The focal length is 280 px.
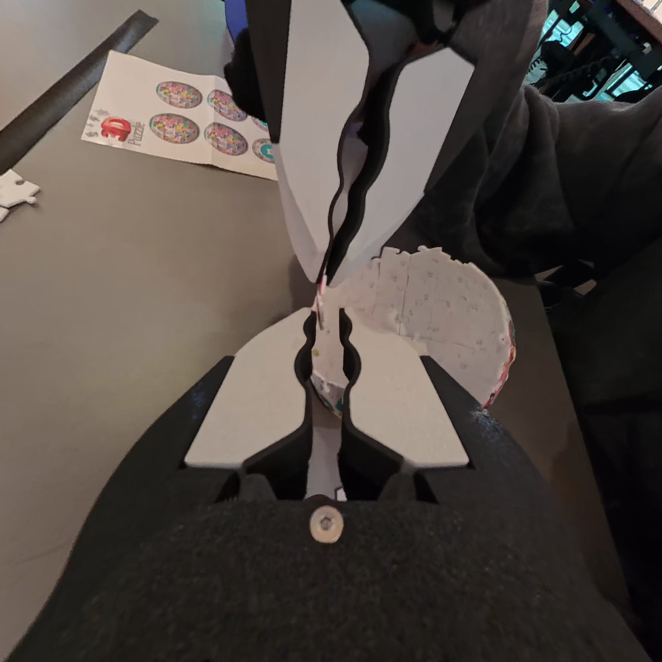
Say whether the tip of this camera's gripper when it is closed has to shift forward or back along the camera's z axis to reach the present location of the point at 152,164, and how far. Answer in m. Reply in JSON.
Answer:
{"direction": "forward", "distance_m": 0.119}

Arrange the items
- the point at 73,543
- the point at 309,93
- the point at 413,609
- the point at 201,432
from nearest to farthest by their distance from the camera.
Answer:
the point at 413,609
the point at 201,432
the point at 309,93
the point at 73,543

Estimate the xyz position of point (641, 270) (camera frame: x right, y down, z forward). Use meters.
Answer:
(0.328, -0.064, 0.294)

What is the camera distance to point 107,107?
0.269 metres

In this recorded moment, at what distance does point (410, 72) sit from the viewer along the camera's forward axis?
9.3cm

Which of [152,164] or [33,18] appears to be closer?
[152,164]

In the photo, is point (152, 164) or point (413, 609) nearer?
point (413, 609)

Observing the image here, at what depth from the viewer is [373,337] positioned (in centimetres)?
10.4

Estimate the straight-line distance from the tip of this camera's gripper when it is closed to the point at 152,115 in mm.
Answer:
313

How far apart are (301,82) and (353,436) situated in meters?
0.110

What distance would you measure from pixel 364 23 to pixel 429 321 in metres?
0.174

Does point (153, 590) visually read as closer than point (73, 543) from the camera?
Yes

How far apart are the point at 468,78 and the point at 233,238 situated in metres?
0.214

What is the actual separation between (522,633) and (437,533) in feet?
0.046

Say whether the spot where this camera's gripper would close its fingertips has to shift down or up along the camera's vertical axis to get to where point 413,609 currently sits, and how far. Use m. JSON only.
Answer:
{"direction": "down", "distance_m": 0.050}

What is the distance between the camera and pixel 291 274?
0.868ft

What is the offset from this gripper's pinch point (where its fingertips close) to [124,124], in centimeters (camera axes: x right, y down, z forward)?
(-19.9, -19.0, 12.6)

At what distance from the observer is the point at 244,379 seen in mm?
85

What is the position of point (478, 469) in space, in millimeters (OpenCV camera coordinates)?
(33, 31, 61)

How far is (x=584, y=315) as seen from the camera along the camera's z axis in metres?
0.345

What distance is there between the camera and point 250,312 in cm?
23.5

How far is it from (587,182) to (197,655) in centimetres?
43.0

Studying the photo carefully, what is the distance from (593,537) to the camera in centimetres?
26.0

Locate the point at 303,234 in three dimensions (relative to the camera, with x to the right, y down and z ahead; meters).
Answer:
(-0.011, -0.040, 0.115)

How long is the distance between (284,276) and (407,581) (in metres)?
0.243

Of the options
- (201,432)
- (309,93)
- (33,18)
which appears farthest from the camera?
(33,18)

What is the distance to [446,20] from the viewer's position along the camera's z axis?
8.9 centimetres
